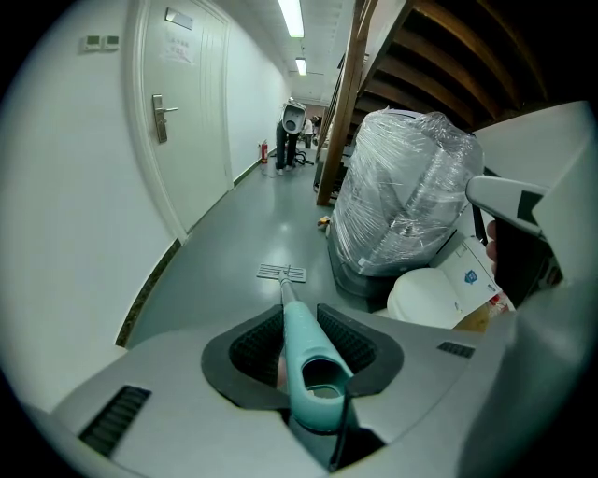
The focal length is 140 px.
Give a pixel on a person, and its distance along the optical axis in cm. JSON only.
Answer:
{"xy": [280, 149], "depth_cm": 247.7}

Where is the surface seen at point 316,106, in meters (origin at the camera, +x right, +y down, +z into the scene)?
(0.613, -4.299, 3.627)

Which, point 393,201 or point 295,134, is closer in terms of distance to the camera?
point 393,201

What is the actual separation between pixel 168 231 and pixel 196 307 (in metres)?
0.744

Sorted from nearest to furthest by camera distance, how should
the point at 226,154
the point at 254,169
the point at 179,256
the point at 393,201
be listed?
1. the point at 393,201
2. the point at 179,256
3. the point at 226,154
4. the point at 254,169

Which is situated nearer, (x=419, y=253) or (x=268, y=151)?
(x=419, y=253)

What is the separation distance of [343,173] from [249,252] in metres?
1.731

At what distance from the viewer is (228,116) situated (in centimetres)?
143.5

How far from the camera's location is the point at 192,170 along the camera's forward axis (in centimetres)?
117.5

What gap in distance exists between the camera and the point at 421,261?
770mm

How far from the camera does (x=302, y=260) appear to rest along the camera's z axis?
1.315 metres

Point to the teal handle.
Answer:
(304, 350)

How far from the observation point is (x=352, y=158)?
38.71 inches

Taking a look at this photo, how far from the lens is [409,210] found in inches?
22.59

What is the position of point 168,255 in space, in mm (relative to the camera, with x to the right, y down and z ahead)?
(-1221, 169, 1059)

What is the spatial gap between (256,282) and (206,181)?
1.353m

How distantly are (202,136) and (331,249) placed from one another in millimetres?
1792

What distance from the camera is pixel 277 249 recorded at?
1.372m

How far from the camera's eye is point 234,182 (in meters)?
2.221
